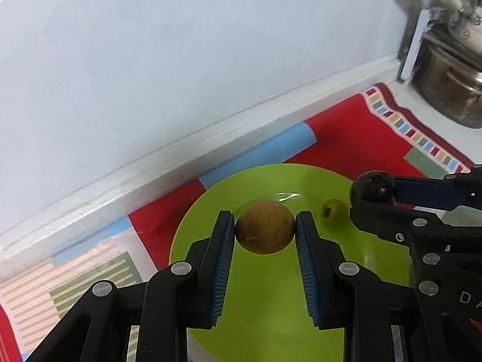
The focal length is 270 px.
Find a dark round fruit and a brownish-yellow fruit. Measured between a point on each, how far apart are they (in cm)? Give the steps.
Dark round fruit: pixel (372, 186), depth ≈ 14.4 cm
Brownish-yellow fruit: pixel (263, 229), depth ≈ 10.9 cm
Difference across the image ≈ 6.4 cm
Depth difference = 14.4 - 10.9 = 3.5 cm
Straight-line distance = √(difference across the image² + depth difference²) = √(6.4² + 3.5²) = 7.3 cm
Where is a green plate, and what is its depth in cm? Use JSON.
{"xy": [266, 337], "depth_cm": 17.7}
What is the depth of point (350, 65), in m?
0.380
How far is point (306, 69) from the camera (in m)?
0.320
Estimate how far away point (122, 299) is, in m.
0.065
